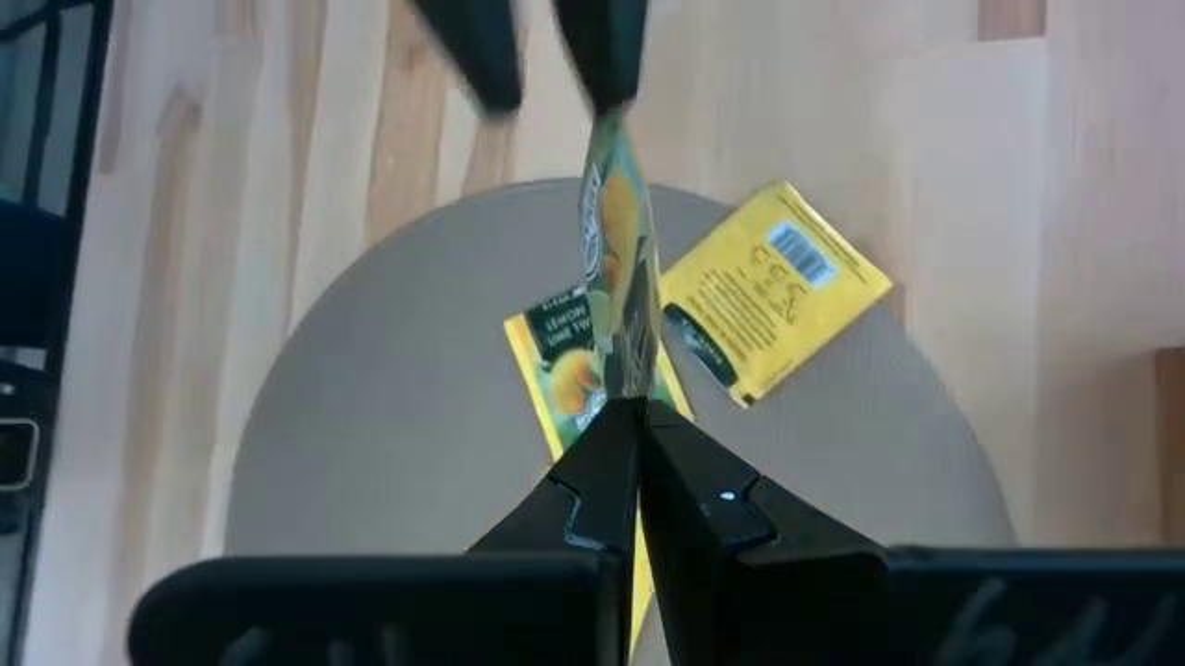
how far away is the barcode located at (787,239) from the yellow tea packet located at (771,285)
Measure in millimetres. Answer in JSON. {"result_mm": 20}
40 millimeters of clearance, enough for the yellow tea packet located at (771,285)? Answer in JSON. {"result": false}
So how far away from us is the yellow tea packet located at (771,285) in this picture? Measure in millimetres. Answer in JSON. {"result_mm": 244}
